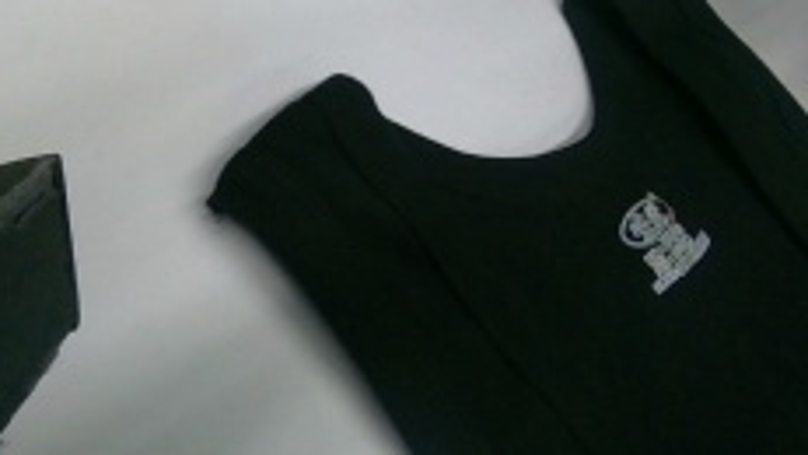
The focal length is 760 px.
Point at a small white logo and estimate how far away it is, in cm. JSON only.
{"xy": [662, 239], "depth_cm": 21.9}
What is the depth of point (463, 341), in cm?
17.7
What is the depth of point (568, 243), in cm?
20.6
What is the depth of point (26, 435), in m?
0.138
